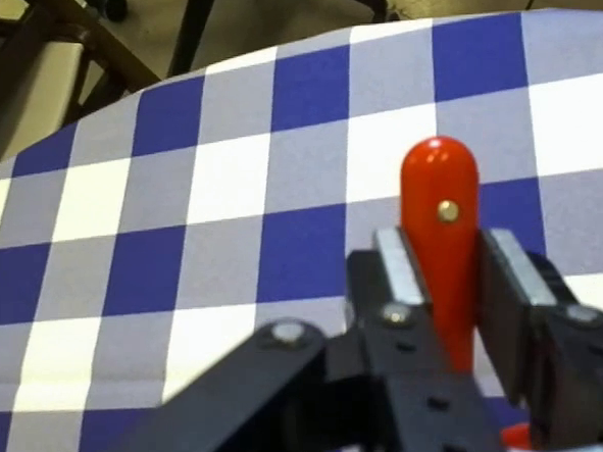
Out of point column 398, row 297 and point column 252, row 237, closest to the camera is point column 398, row 297.
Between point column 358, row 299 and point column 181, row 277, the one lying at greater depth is point column 181, row 277.
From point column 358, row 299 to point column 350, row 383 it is 27 millimeters.
